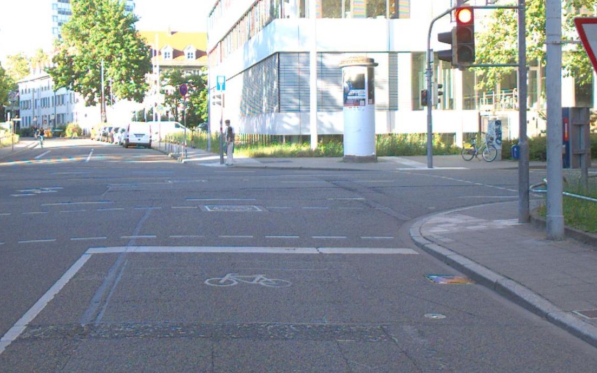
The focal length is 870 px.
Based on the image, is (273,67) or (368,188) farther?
(273,67)

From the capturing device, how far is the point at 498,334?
23.3 ft

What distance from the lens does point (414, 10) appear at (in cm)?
4796

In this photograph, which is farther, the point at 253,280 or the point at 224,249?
the point at 224,249

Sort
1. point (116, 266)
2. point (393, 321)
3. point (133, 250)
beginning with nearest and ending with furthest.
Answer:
point (393, 321) < point (116, 266) < point (133, 250)

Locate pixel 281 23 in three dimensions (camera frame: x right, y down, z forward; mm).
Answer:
(-906, -8370, 46565)

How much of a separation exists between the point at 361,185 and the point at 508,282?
44.2 ft

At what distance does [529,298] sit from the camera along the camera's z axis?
8357 mm

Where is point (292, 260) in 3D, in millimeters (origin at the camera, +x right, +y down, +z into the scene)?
(-81, 838, 10528)

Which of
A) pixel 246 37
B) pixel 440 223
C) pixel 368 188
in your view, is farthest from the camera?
pixel 246 37

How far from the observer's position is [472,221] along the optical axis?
14346 millimetres

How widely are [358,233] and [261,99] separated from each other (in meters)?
41.0

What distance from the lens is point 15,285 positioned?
8.90 metres

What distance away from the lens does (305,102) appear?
155 ft

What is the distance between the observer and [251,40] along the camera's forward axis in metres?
56.8

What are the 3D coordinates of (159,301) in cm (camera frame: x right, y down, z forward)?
(-127, 100, 798)

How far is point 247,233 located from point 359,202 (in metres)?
5.73

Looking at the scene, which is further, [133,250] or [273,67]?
[273,67]

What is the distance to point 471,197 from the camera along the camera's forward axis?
19.1 meters

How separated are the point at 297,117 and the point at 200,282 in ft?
126

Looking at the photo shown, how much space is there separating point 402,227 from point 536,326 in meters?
6.70

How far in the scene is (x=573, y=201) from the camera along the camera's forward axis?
42.5 ft

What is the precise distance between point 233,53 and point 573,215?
60.4 m
